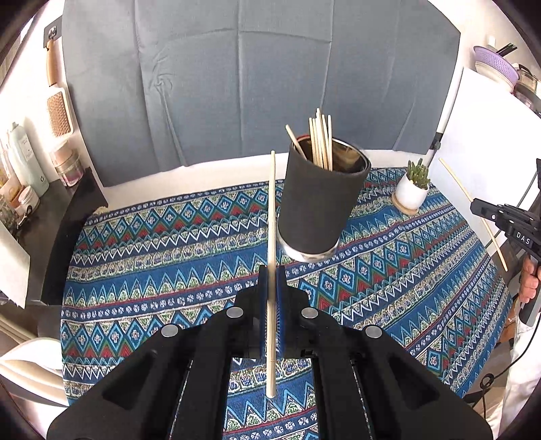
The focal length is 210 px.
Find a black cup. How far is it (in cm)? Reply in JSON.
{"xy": [321, 202], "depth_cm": 24.3}
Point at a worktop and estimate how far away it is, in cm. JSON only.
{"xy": [162, 267], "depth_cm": 29.3}
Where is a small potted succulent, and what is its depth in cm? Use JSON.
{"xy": [412, 189], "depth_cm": 38.3}
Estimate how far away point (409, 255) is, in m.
0.331
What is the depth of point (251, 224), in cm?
36.7
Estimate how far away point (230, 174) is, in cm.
51.7
